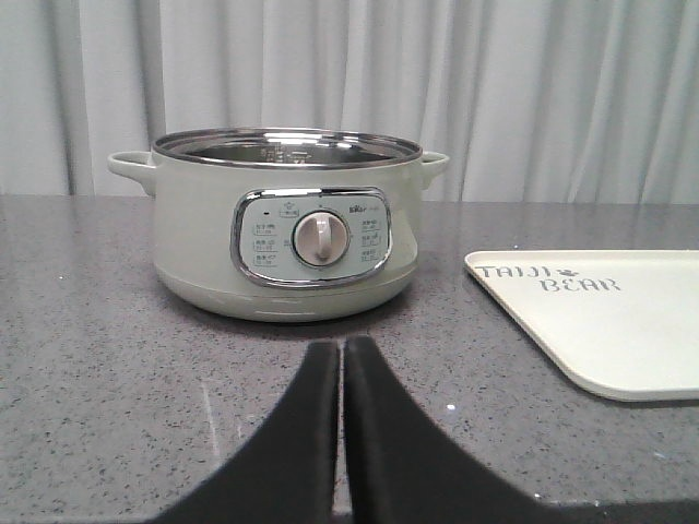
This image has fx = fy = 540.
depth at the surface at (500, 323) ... 45 centimetres
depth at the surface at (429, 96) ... 82 centimetres
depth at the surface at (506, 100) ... 83 centimetres
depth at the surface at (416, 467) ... 7 centimetres
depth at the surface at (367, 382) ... 10 centimetres
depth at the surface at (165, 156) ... 41 centimetres
